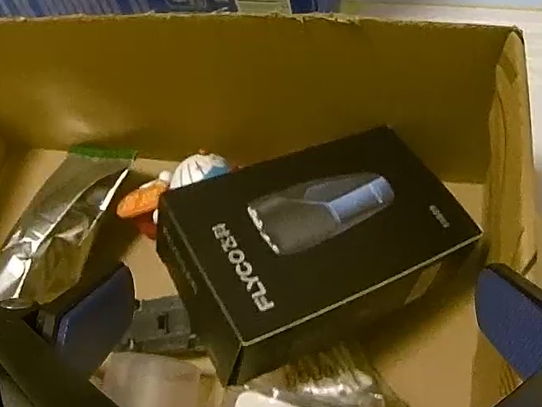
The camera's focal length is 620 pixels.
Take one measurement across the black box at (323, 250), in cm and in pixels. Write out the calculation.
Physical size ≈ 8.6 cm
Endpoints: (283, 155), (357, 331)
Size in the image = √((357 − 283)² + (331 − 155)²) = 191 px
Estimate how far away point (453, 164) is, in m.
0.333
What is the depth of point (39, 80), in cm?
33.6
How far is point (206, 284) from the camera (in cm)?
23.0
